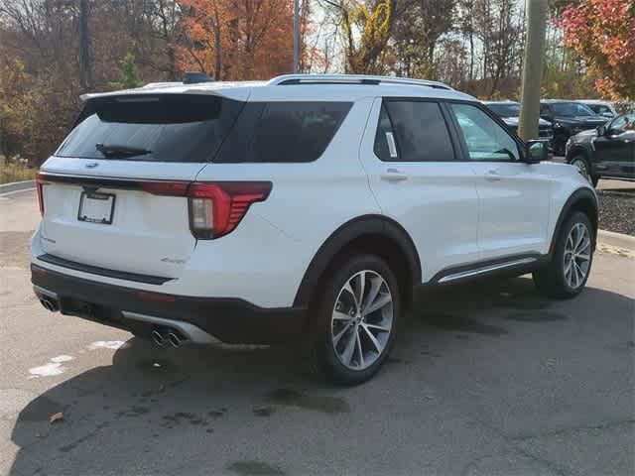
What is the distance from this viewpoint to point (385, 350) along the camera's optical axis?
4348mm

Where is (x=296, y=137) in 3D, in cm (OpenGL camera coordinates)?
(-12, 56, -378)

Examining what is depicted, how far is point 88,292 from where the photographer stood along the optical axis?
12.3 ft

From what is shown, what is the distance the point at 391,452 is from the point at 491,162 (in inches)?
103

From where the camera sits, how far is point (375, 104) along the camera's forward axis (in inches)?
168

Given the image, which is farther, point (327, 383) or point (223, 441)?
point (327, 383)

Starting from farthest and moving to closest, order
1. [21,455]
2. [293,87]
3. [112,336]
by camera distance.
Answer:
1. [112,336]
2. [293,87]
3. [21,455]

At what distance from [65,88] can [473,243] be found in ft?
57.4

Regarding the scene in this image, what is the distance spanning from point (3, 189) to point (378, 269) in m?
10.8

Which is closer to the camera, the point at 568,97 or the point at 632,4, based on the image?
the point at 632,4

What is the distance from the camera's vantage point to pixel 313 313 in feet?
12.6

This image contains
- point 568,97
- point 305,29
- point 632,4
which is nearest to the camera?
point 632,4

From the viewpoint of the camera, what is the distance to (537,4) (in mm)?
9484

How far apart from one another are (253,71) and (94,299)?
1002 inches

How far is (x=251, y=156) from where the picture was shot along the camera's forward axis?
141 inches

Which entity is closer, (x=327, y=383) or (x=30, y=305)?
(x=327, y=383)

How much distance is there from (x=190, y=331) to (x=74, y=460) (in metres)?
0.80

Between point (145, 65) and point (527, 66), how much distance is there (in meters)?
31.0

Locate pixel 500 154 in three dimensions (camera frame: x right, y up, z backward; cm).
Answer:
(143, 65, -532)

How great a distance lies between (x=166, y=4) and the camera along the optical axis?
3841 centimetres

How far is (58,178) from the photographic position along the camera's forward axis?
13.0 ft

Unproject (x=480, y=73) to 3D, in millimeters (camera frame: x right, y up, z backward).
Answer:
(11530, 11600, -48250)

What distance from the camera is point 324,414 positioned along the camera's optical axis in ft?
12.3
